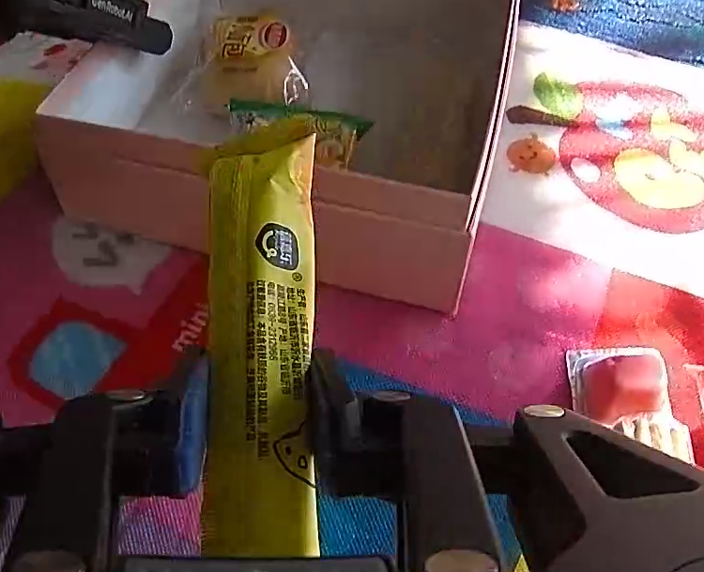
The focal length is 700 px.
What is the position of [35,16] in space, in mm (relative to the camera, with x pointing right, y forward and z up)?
(-118, 231, 101)

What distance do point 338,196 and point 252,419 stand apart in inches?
6.37

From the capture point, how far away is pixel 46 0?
230 millimetres

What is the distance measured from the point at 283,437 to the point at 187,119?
0.297m

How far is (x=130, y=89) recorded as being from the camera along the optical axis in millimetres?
360

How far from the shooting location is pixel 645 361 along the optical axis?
267 mm

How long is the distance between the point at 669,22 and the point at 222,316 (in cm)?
42.6

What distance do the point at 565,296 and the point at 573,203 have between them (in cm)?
5.9

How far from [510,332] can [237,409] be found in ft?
0.654

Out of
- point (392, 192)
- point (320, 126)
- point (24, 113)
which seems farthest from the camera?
point (24, 113)

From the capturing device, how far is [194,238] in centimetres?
31.9

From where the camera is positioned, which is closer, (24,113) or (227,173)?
(227,173)

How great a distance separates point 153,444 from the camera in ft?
0.302

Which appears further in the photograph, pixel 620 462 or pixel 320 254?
pixel 320 254

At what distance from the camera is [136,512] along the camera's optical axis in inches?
9.69

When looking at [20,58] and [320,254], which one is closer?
[320,254]

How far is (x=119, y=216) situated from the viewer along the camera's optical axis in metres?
0.325

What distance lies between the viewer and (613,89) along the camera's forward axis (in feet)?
1.330

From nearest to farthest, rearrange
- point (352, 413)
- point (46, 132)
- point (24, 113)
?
1. point (352, 413)
2. point (46, 132)
3. point (24, 113)

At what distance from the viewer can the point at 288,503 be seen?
4.70 inches

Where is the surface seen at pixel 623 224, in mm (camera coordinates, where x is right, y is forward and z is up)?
(139, 338, 28)

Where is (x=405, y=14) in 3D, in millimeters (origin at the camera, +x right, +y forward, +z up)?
(36, 403, 163)

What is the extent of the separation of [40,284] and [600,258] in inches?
10.53
